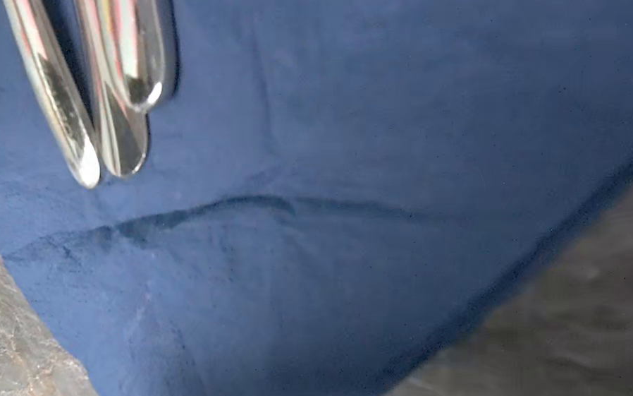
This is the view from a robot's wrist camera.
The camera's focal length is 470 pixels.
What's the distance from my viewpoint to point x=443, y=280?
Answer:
about 66mm
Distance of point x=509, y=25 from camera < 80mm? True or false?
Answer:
true
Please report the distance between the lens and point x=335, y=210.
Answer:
about 70mm
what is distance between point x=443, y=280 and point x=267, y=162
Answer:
about 29mm
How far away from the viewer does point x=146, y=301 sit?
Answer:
about 93mm
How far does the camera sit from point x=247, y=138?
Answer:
about 74mm
